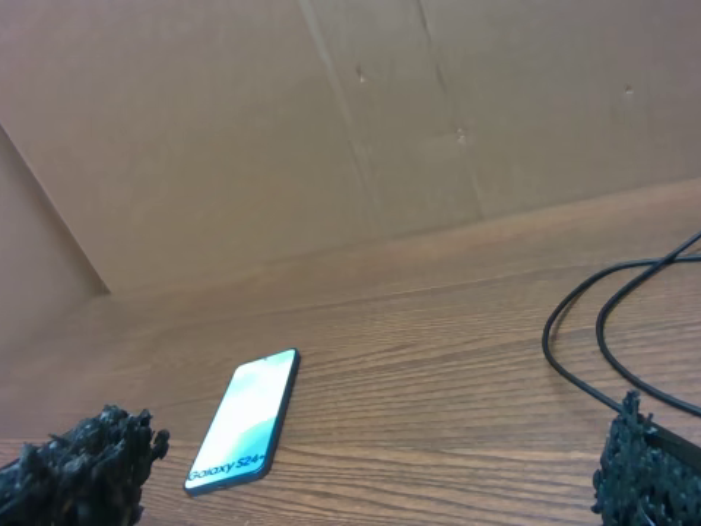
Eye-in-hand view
- how far ahead along the gripper direction is the phone near x=232, y=460
Answer in a sentence.
- The fingertips would come level with the phone near x=232, y=460 after a forward move of 20.9 centimetres.
- How far apart sideways are the gripper tips and the phone near x=232, y=460, and in what direction? Answer in a sentence.
- With respect to the gripper tips, the lateral displacement of the phone near x=232, y=460 is 12.1 centimetres to the left.
- vertical offset of the phone near x=232, y=460 from the tool axis in the gripper's own frame? Answer in a sentence.
- In the wrist view, the vertical jog that puts the tool tip in line with the phone near x=232, y=460 is 23.6 centimetres down.
